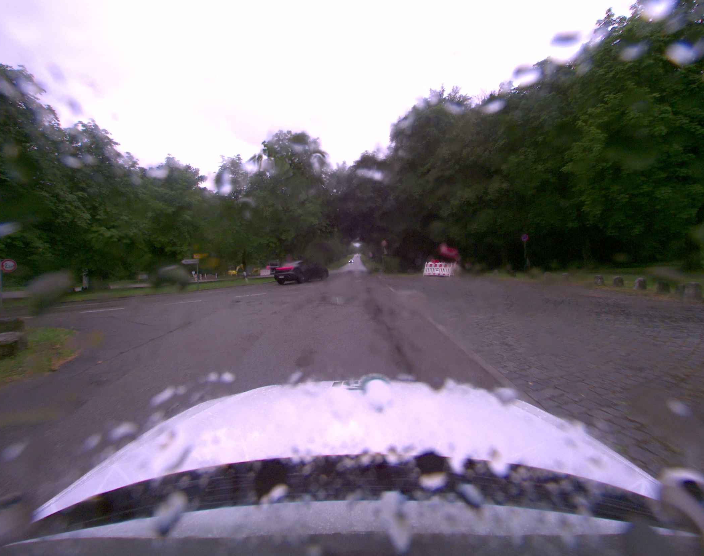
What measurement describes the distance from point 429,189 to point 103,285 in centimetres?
3389

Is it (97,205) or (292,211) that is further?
(292,211)

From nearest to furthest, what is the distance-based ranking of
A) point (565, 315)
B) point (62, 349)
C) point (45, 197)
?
point (62, 349)
point (565, 315)
point (45, 197)

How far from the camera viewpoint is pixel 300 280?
74.4 feet

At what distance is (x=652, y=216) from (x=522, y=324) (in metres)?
20.4

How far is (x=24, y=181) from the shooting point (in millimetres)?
21045

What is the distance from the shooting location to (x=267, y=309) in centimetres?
1064

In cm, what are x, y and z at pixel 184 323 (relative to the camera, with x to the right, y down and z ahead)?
(-477, 126, 938)

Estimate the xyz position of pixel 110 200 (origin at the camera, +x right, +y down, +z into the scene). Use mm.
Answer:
(-20903, -6690, 27872)

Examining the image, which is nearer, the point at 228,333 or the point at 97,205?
the point at 228,333

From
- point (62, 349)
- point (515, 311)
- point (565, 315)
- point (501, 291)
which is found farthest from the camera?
point (501, 291)

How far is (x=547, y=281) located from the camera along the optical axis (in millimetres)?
16927

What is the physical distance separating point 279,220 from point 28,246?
21.1 metres

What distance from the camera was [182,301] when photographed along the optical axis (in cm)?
1529

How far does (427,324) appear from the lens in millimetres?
7130

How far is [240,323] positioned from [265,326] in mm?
1072

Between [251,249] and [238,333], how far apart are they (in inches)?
1151

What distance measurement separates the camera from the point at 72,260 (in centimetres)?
3007

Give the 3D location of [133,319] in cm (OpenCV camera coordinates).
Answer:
(-727, 135, 1092)

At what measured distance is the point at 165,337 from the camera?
7562 mm

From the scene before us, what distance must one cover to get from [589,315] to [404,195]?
86.3ft

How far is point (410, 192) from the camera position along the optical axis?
3345 cm
